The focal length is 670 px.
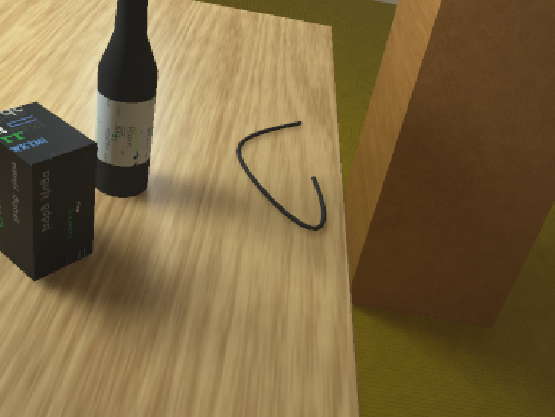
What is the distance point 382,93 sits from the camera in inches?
80.70

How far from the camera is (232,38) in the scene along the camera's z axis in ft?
3.816

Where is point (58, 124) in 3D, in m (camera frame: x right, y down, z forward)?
(-0.193, -0.074, 0.582)

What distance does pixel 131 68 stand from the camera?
0.642m

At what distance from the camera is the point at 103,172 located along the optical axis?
708mm

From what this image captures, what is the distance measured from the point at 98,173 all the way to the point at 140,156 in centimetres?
5.2

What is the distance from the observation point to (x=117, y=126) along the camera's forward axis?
672mm

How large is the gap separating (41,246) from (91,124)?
0.293 metres

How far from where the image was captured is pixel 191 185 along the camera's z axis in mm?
766

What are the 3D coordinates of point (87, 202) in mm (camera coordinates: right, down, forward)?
(-171, -5, 598)

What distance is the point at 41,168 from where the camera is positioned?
0.534 metres

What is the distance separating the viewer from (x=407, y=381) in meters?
1.867

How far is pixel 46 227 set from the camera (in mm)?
573

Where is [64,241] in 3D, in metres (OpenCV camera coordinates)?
(-0.192, 0.030, 0.599)
